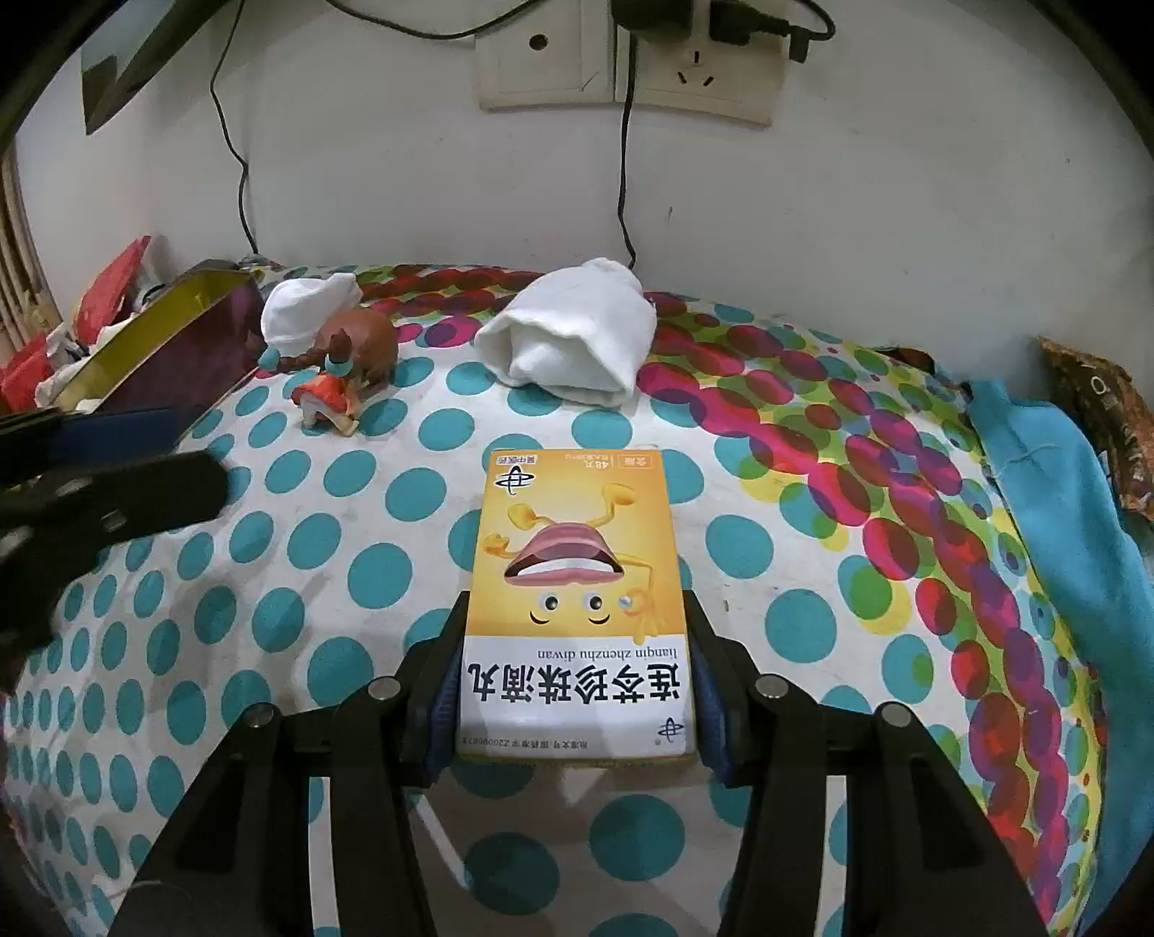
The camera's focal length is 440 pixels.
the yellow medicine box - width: 5 cm
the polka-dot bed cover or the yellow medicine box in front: the yellow medicine box
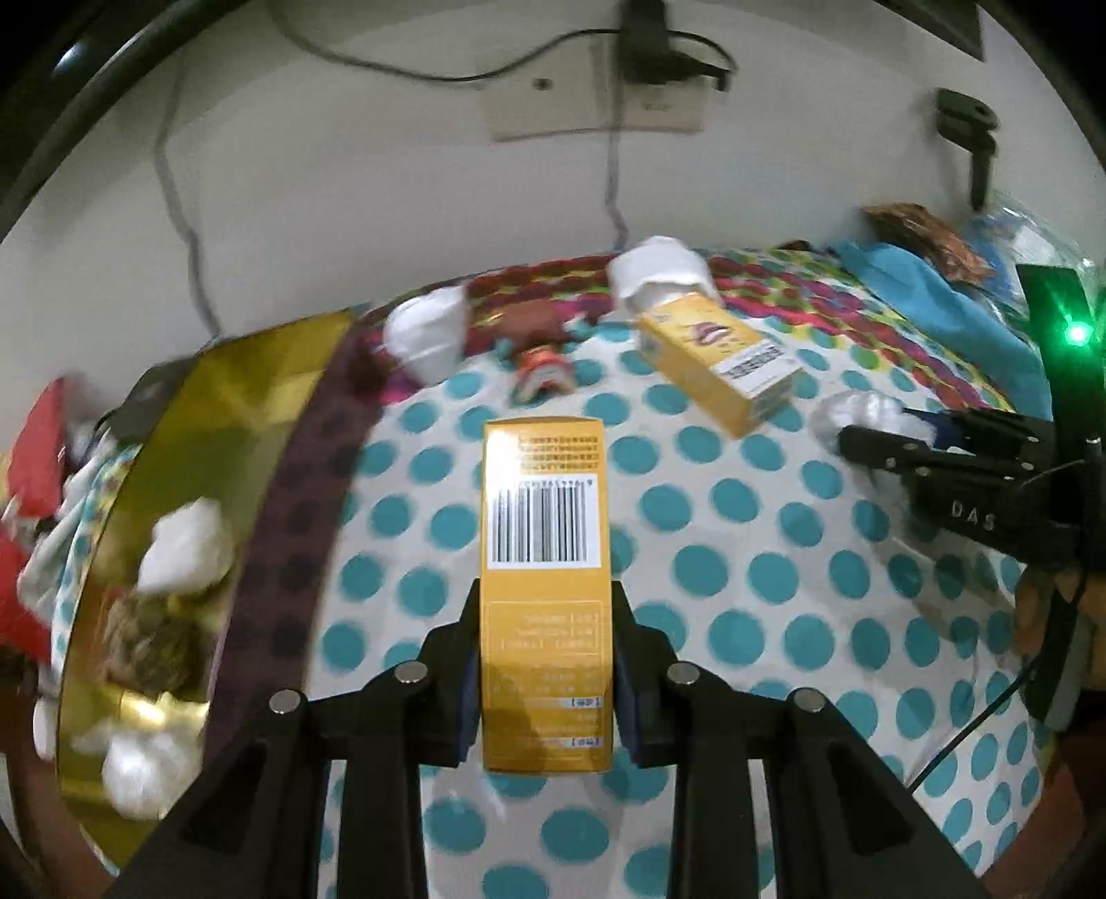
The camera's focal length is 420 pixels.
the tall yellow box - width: 3 cm
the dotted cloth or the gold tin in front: the dotted cloth
